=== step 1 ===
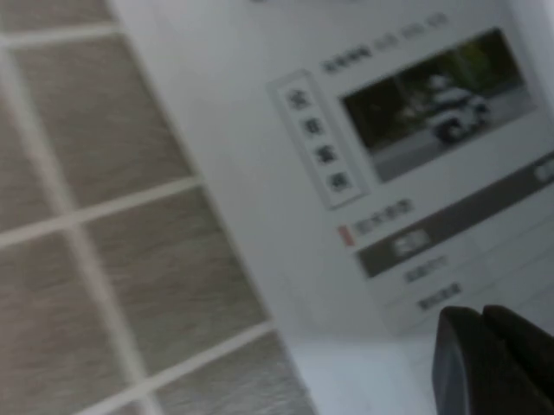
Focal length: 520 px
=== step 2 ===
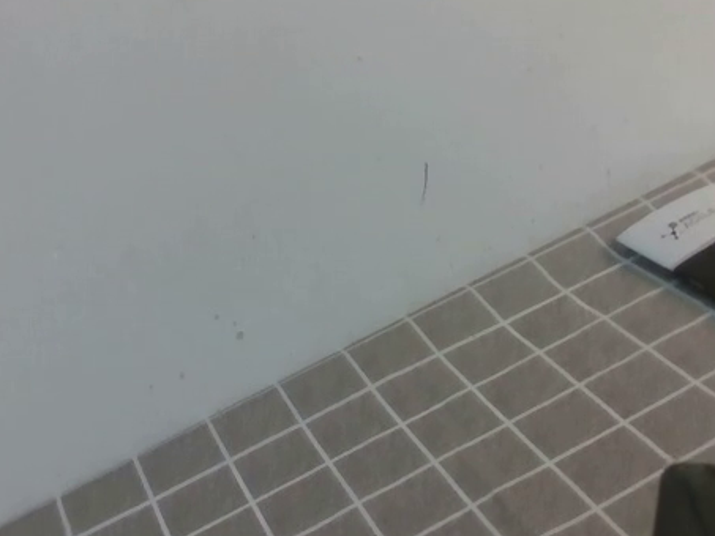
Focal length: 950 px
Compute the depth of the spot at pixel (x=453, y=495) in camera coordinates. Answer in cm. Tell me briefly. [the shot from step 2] Roughly 51.9 centimetres.
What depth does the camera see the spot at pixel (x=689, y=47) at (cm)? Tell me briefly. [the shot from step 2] 67.1 centimetres.
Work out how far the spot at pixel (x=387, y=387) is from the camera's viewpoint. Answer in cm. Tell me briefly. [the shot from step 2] Roughly 60.8 centimetres from the viewpoint.
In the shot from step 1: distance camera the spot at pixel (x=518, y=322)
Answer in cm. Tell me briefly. It's about 10.0 centimetres away.
